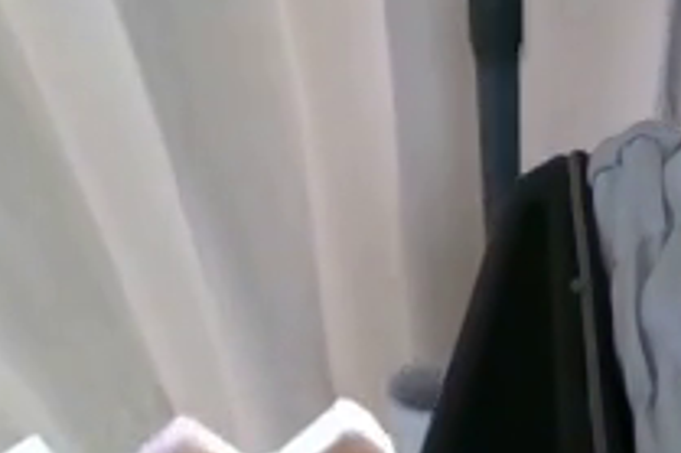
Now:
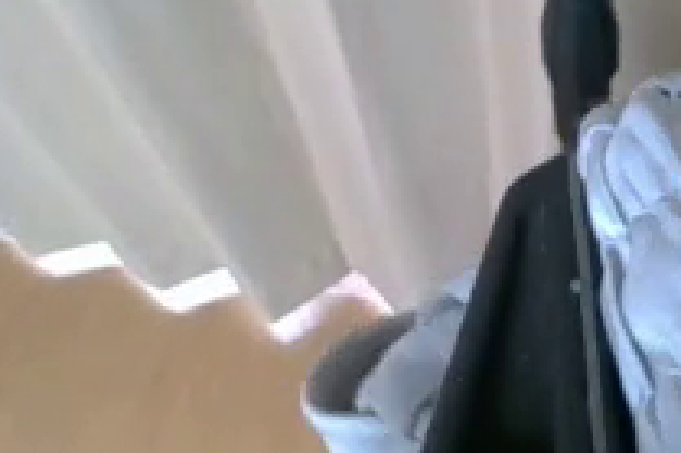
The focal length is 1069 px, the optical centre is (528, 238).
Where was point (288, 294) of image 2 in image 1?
[110, 450]
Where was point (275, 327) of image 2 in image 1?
out of view
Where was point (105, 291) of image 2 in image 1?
out of view
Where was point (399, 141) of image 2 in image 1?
[224, 232]
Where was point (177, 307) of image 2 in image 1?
out of view
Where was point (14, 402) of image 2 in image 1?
out of view
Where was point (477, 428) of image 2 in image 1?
on the gripper
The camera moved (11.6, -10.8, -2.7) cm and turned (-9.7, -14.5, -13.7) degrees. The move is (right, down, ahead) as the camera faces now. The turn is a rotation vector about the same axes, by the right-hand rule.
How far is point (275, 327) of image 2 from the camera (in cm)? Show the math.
In image 1: out of view, so can't triangulate
Depth by eye ≈ 133.7 cm
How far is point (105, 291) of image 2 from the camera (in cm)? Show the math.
In image 1: out of view, so can't triangulate
Depth by eye ≈ 138.8 cm
